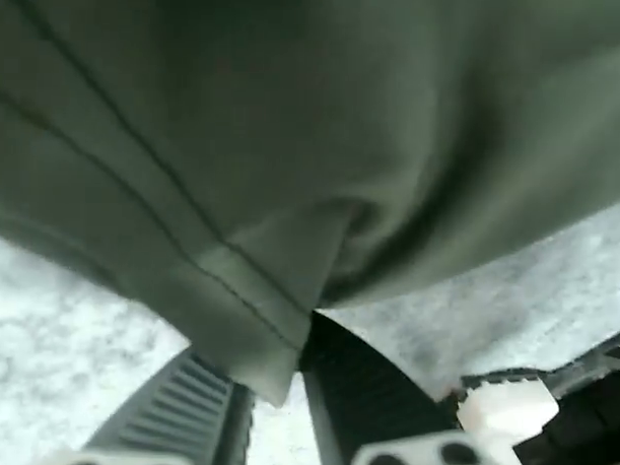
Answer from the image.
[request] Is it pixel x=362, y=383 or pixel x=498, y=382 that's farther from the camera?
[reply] pixel x=498, y=382
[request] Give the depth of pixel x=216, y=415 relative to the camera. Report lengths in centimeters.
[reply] 8.8 cm
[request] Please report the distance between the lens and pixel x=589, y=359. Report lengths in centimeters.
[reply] 26.3 cm
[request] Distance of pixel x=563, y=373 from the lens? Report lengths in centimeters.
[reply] 26.3 cm
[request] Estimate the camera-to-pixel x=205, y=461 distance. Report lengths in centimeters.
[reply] 7.7 cm
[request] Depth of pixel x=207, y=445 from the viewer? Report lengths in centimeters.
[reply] 8.0 cm
